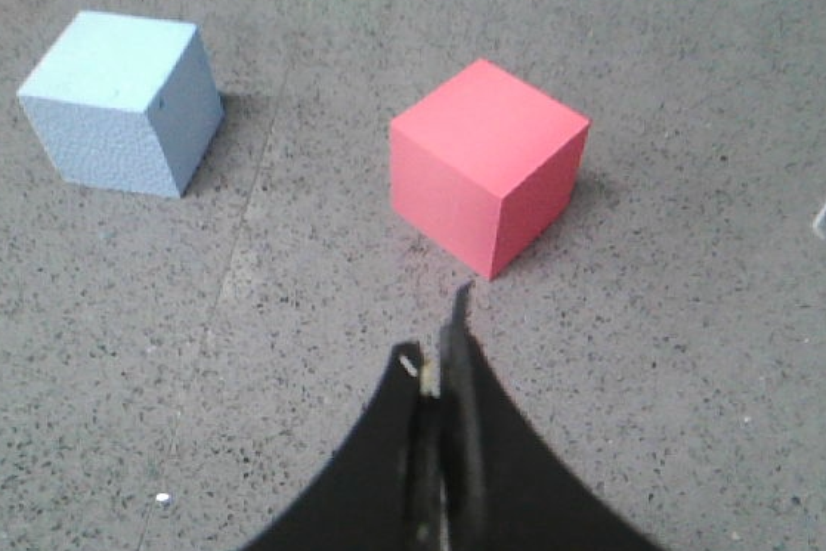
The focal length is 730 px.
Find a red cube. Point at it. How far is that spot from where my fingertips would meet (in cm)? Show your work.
Where the fingertips would meet: pixel (442, 396), depth ~ 11.7 cm
Red cube: pixel (485, 155), depth ~ 29.4 cm
Forward = object depth - fingertip depth = 29.4 - 11.7 = 17.7 cm
Right of the fingertips ~ 2.2 cm
Down from the fingertips ~ -4.9 cm
Distance = sqrt(forward**2 + right**2 + down**2) = sqrt(17.7**2 + 2.2**2 + (-4.9)**2) = 18.5 cm
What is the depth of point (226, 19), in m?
0.44
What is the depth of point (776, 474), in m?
0.27
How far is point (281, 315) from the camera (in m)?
0.31
